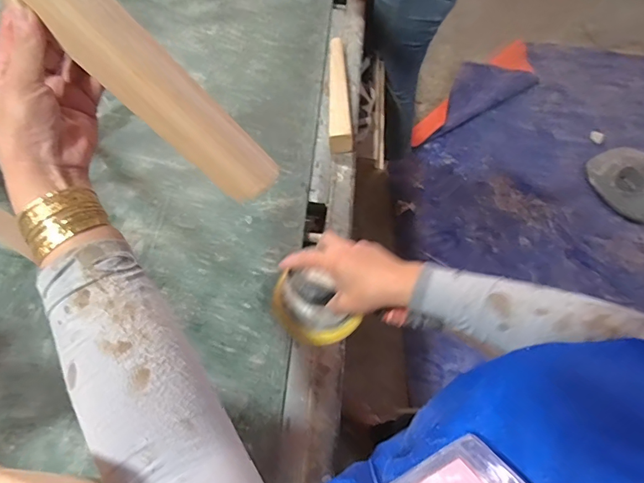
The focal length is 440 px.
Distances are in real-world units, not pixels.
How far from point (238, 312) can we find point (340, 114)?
43.5 cm

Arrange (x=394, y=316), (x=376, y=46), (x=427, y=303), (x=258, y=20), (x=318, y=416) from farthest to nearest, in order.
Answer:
(x=376, y=46) → (x=258, y=20) → (x=318, y=416) → (x=394, y=316) → (x=427, y=303)

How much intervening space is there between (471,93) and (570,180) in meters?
0.585

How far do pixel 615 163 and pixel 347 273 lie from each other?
1.962 metres

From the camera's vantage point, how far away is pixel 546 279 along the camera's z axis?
164.2cm

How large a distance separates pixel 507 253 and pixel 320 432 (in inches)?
49.90

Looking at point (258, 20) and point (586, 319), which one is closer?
point (586, 319)

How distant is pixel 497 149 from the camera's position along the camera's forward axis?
1.969 metres

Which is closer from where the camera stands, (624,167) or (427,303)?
(427,303)

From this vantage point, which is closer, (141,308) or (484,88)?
(141,308)

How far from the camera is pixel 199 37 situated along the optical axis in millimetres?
1019

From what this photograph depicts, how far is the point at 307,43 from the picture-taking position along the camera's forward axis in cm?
102.4

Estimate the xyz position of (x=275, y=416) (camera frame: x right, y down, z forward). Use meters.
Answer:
(-0.066, 0.245, 0.602)

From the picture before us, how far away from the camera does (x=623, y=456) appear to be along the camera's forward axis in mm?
194

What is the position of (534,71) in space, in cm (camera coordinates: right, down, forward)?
(102.2, -82.1, 222.6)

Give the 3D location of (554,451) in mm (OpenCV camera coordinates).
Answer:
(110, 100, 214)

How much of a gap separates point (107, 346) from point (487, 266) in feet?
5.117

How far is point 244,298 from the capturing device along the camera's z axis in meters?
0.686

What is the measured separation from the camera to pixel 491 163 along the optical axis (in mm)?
1916

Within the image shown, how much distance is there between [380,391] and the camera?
4.340 feet

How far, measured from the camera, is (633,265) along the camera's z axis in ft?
5.668

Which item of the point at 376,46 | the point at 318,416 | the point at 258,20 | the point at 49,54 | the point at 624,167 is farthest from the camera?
the point at 624,167

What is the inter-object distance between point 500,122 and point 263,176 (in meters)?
1.933
